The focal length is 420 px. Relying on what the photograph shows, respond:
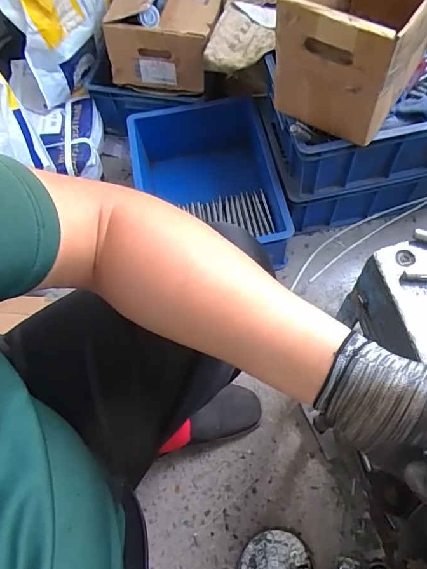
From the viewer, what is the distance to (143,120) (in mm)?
991

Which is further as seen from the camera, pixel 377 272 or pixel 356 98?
pixel 356 98

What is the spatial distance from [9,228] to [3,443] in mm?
160

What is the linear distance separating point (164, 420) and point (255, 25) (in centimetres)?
79.7

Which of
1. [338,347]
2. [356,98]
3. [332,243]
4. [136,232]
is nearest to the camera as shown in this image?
[338,347]

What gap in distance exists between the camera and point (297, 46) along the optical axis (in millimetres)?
617

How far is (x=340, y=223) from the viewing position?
95.1 centimetres

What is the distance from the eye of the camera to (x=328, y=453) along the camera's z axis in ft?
2.481

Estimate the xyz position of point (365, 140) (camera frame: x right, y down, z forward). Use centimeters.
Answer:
(26.0, -24.5, 68.2)

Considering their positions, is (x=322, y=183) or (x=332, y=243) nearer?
(x=322, y=183)

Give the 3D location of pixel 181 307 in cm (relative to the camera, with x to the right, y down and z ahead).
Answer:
(-2.3, 1.8, 33.1)

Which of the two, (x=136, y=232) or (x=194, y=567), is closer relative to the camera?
(x=136, y=232)

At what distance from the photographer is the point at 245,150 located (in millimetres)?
1015

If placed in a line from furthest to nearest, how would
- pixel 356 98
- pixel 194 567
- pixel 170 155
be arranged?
1. pixel 170 155
2. pixel 194 567
3. pixel 356 98

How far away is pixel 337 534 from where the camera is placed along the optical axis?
27.87 inches

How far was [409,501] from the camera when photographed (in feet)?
2.060

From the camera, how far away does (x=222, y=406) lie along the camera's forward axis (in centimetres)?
77.1

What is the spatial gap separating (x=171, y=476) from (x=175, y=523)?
0.078m

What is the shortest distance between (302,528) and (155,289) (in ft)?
1.993

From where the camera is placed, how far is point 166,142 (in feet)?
3.405

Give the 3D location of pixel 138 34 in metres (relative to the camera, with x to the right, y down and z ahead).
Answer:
(-0.150, -0.523, 0.894)

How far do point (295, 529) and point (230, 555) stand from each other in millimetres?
122

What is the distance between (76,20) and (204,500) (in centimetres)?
104.9
